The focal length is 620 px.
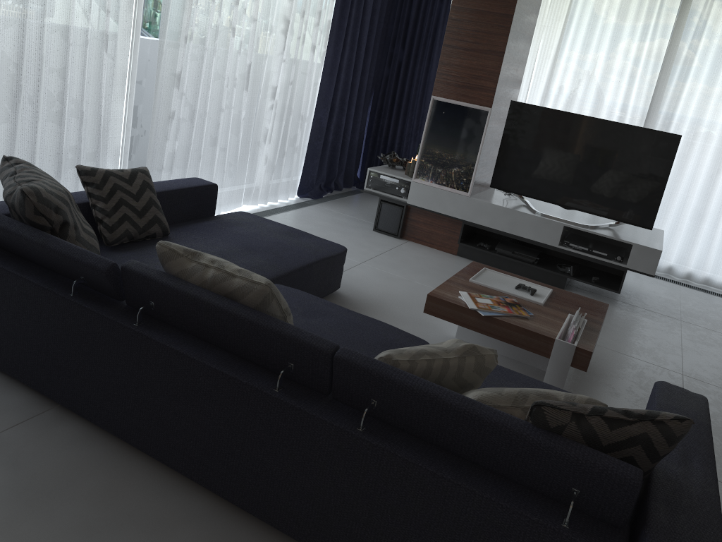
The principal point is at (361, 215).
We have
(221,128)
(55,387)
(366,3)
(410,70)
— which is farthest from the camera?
(410,70)

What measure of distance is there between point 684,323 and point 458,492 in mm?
3605

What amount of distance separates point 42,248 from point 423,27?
16.5 feet

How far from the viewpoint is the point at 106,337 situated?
2.04m

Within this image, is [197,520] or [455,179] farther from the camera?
[455,179]

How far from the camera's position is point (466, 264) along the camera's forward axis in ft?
16.0

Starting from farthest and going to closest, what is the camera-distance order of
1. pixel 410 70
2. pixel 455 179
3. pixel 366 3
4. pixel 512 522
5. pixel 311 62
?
pixel 410 70 → pixel 366 3 → pixel 311 62 → pixel 455 179 → pixel 512 522

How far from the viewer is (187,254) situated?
2.04 metres

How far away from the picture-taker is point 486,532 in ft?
5.01

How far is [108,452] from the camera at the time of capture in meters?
2.06

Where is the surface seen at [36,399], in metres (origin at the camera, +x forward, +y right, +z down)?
(2.25, -1.18, 0.67)

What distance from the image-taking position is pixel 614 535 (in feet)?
4.81

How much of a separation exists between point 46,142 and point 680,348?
402 centimetres

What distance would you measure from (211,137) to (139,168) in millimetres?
1414

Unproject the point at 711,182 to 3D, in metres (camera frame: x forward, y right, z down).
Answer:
(5.44, 3.06, -0.29)

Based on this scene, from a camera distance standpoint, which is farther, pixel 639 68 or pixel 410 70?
pixel 410 70

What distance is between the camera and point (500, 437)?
1.55 metres

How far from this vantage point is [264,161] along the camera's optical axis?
524 centimetres

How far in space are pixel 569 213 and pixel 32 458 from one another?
416 cm

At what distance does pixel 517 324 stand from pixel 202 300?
1599 mm

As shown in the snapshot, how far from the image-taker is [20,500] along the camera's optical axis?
1.80 m

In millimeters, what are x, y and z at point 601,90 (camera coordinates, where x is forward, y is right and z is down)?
(5749, 2223, -1150)

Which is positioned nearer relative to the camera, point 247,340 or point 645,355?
point 247,340
